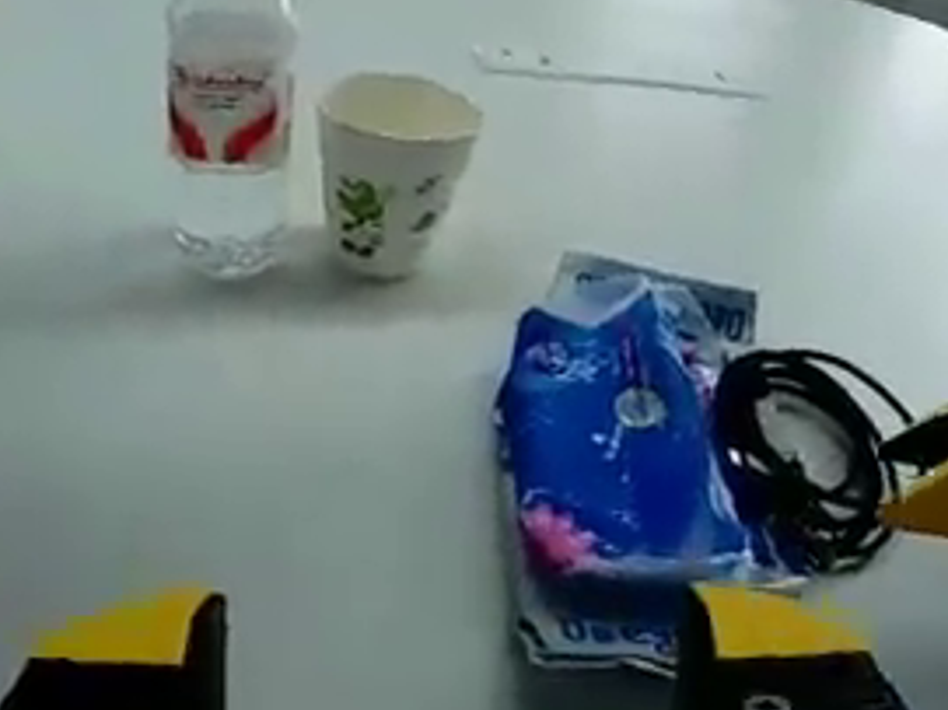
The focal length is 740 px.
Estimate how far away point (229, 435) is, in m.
0.265
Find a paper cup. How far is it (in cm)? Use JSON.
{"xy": [379, 148], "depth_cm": 29.7}
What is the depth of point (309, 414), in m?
0.280
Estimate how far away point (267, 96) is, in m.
0.277
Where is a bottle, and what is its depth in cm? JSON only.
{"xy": [232, 33], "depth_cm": 25.9}
